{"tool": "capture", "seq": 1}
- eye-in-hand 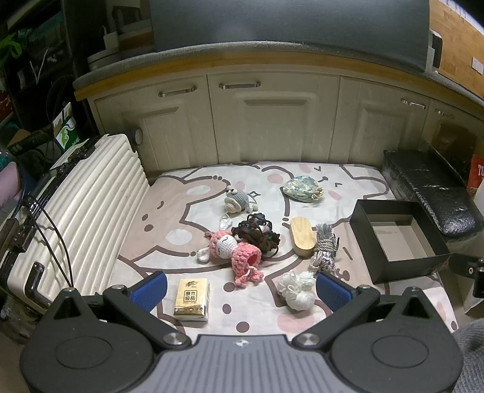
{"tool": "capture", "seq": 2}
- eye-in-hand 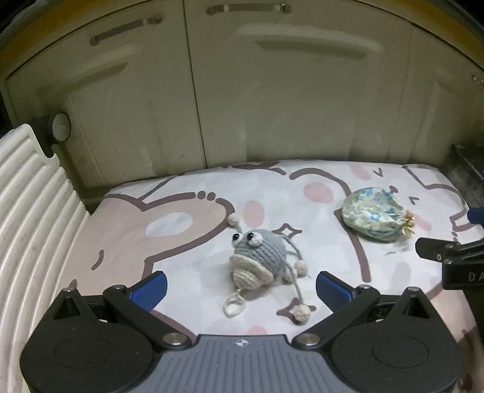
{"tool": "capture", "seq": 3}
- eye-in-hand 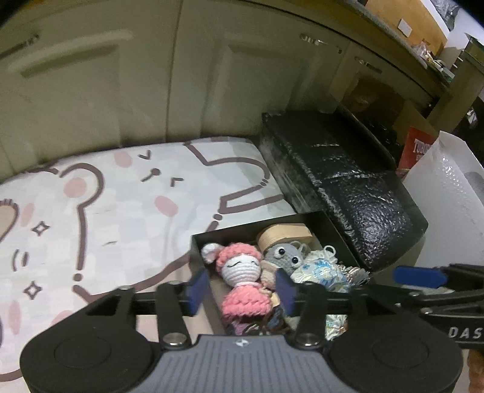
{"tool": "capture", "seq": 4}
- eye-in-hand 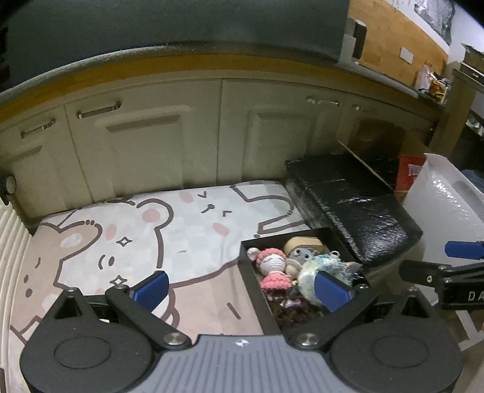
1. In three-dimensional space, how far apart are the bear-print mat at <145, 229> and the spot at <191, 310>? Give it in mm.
approx. 221 millimetres
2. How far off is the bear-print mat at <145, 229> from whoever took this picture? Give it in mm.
approx. 479 millimetres
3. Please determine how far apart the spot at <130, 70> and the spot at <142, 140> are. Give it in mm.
approx. 173 millimetres
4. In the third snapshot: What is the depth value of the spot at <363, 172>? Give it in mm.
approx. 379 millimetres
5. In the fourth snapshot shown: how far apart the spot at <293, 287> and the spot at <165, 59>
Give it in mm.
approx. 462 millimetres
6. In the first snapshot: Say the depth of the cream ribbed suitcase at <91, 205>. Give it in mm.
approx. 390 millimetres
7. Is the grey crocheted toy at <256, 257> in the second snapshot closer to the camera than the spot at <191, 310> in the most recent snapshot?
yes
